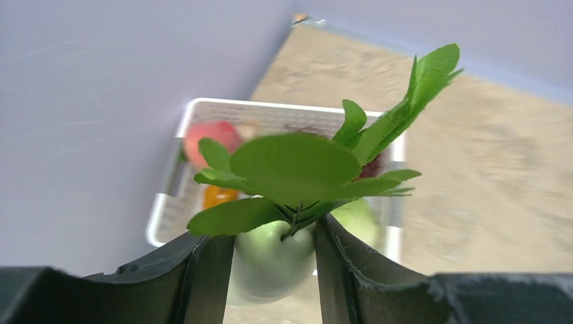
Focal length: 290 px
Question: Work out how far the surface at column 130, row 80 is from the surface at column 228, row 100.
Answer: 13.1 cm or so.

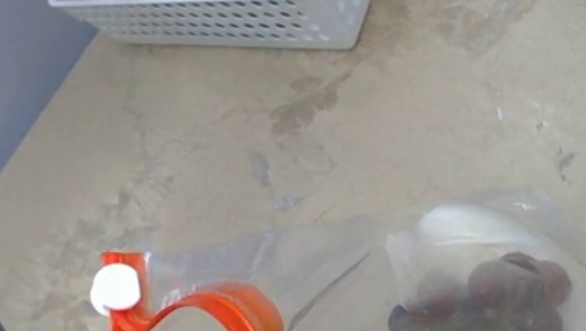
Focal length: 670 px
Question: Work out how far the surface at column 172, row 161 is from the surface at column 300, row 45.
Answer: 14.5 cm or so.

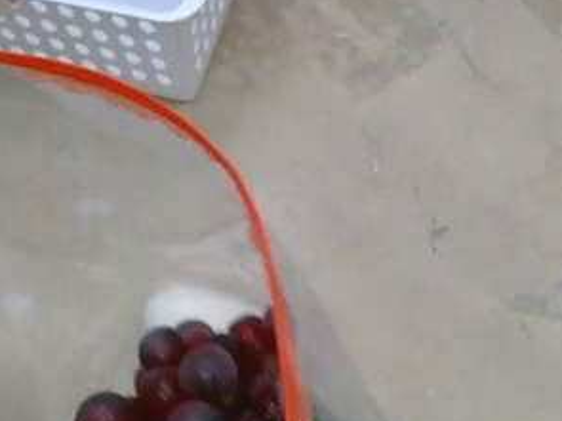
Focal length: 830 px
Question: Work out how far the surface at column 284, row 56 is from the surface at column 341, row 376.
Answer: 20.4 cm or so.

